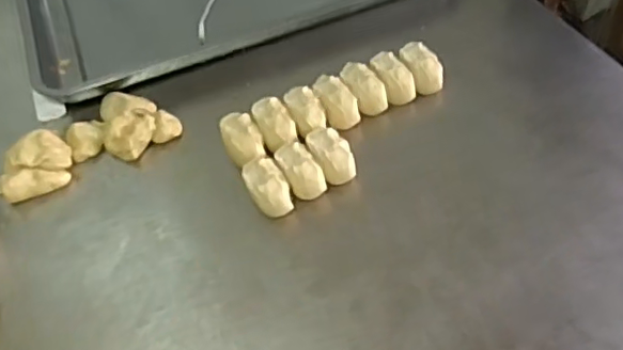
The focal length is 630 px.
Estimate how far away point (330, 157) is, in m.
0.722
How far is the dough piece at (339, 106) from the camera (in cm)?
79.7
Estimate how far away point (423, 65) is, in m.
0.799
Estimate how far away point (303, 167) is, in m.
0.711
